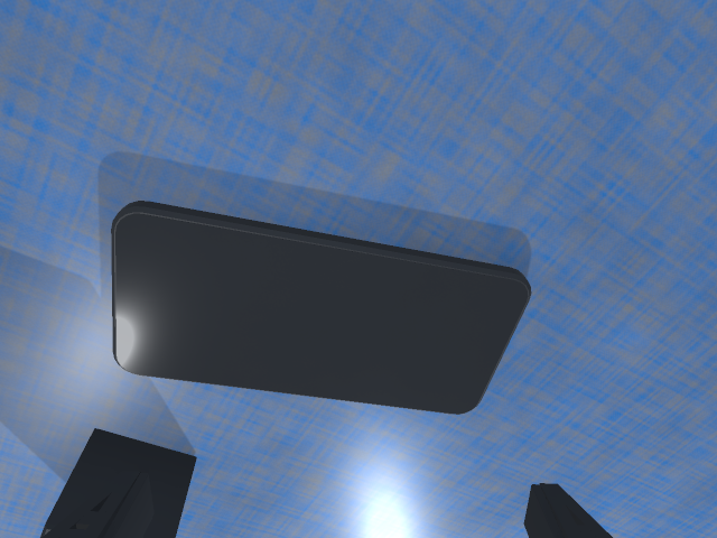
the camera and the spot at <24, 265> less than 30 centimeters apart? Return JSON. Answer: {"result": true}
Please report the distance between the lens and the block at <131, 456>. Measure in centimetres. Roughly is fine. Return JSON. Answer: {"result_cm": 22}
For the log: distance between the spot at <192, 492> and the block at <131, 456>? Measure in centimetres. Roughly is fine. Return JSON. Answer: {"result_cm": 5}
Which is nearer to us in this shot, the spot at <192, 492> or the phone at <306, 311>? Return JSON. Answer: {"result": "phone at <306, 311>"}
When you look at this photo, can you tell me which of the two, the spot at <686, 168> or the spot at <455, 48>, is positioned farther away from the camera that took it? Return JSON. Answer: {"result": "spot at <686, 168>"}
